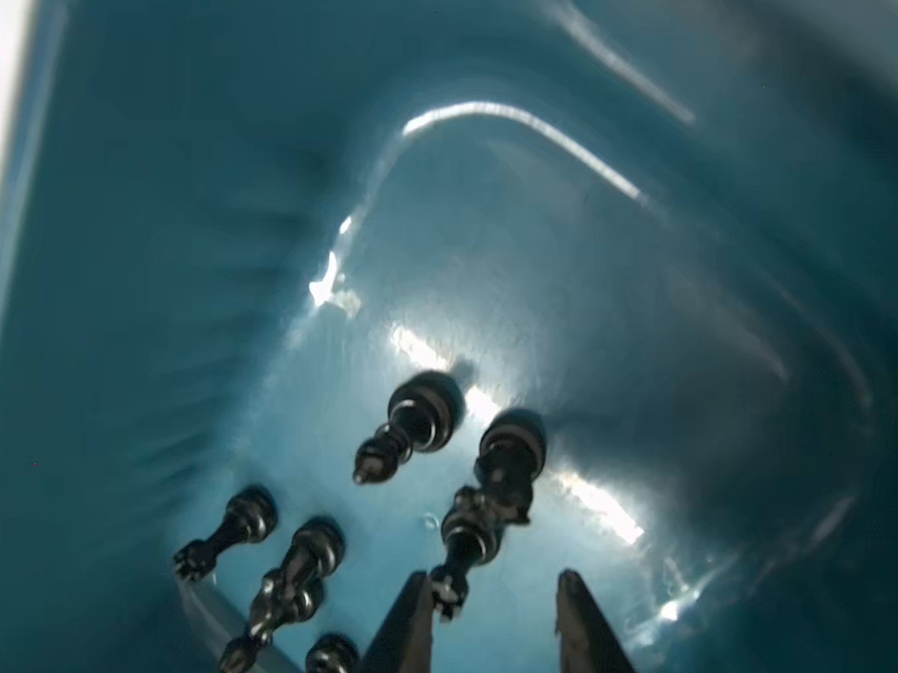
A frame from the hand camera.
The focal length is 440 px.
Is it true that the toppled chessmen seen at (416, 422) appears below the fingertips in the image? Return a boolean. false
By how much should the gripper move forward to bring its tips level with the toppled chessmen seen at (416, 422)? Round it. 3 centimetres
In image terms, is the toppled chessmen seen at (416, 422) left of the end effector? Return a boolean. true
